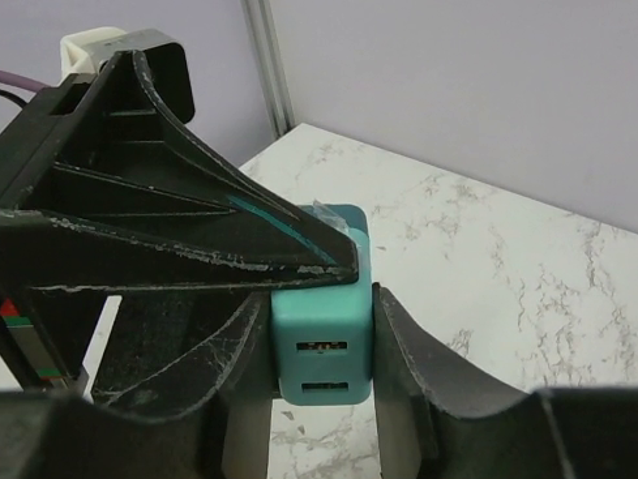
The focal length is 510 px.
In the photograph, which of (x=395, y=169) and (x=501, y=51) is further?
(x=395, y=169)

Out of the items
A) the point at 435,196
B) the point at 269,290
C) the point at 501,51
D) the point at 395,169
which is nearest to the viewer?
the point at 269,290

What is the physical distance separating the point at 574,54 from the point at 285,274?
493 mm

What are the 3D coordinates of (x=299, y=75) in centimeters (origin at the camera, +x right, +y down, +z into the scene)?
(-3.0, -25.7, 79.3)

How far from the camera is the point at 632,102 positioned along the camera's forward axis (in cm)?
48.5

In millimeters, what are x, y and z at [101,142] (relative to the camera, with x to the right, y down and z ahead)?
(-66, -30, 156)

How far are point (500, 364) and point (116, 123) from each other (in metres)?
0.420

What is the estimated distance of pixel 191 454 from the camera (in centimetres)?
4.8

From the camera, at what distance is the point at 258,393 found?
0.087m

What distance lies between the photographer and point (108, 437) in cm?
3.8

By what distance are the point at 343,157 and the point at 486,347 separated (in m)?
0.376

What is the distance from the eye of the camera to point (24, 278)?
12.3 cm

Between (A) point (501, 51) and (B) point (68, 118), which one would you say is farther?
(A) point (501, 51)

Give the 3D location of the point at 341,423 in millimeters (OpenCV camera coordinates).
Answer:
(20, 164, 458)

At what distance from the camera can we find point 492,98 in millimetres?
589

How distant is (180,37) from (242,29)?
4.22 inches

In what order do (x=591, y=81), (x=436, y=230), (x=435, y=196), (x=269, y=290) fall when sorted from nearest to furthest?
(x=269, y=290) < (x=591, y=81) < (x=436, y=230) < (x=435, y=196)

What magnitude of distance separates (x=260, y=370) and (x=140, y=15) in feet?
2.175

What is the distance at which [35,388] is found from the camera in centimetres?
15.1

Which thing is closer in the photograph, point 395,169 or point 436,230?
point 436,230

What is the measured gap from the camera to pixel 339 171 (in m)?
0.739

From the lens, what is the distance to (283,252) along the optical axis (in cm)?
12.7

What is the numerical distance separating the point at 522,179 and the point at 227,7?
47.3 centimetres
